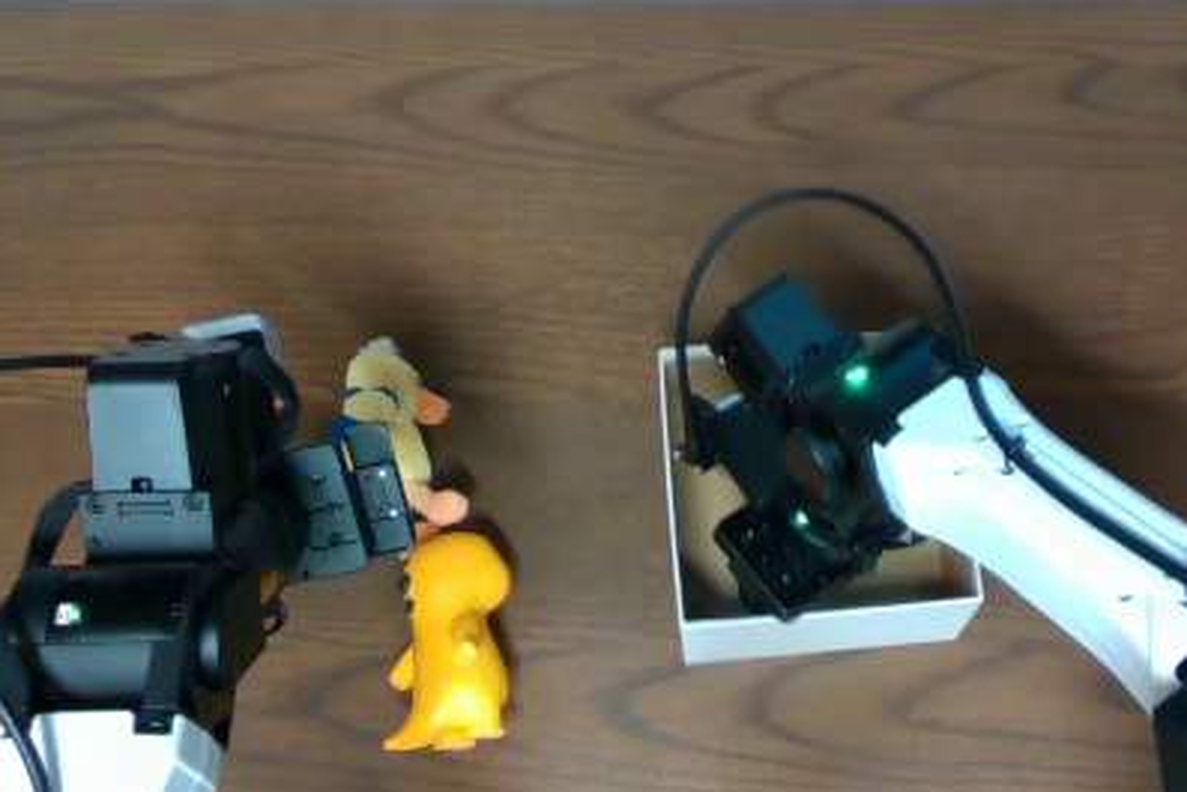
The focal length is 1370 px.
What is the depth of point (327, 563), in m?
0.662
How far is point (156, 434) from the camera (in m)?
0.519
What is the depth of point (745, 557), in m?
0.750
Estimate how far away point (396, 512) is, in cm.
67.8
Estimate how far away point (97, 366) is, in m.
0.517
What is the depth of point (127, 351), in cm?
55.0
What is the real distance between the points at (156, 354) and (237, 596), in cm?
10.5
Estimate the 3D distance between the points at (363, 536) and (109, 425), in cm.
17.2
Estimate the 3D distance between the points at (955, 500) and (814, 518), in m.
0.161
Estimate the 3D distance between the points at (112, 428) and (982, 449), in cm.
34.0
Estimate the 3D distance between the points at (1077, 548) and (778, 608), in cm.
25.5
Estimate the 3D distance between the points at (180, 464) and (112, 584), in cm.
5.6
